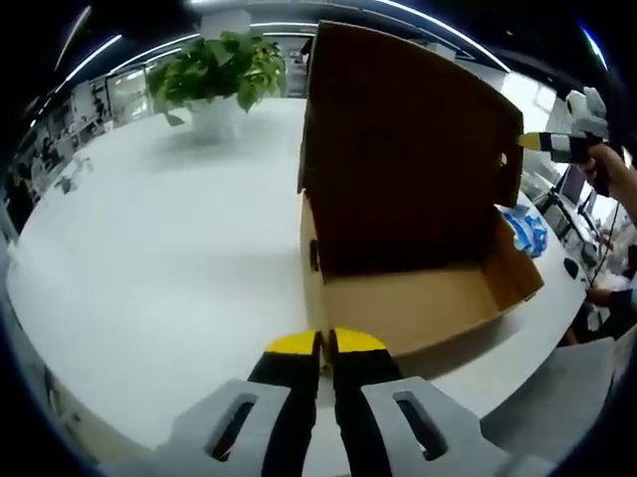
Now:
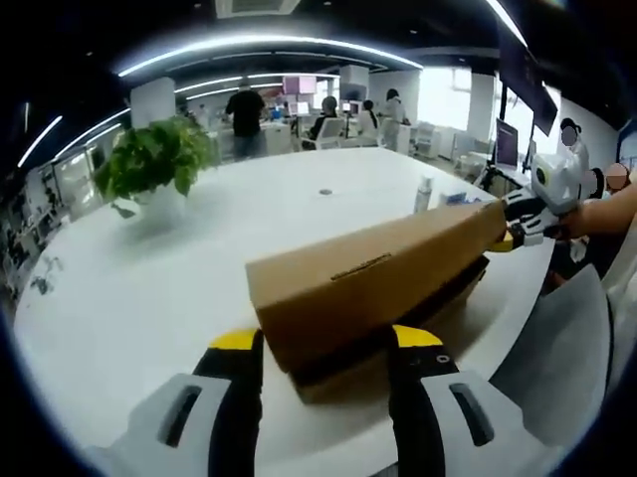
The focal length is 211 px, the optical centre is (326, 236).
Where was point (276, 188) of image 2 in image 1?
hidden
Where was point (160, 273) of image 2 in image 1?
[195, 185]
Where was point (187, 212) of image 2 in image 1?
[241, 132]
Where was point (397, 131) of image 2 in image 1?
hidden
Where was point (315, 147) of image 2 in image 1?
hidden
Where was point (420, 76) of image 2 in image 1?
[505, 78]
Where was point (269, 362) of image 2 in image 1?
[289, 313]
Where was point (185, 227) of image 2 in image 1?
[236, 145]
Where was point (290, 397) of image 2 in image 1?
hidden
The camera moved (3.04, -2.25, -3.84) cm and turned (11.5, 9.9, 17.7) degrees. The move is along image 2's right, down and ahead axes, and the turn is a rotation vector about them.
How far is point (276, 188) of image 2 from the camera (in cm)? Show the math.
Match in image 1: hidden, so can't triangulate
Depth ≈ 65.7 cm
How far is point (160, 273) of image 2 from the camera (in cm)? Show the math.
Match in image 1: (195, 185)
Lens distortion: too large to triangulate
Depth ≈ 32.1 cm
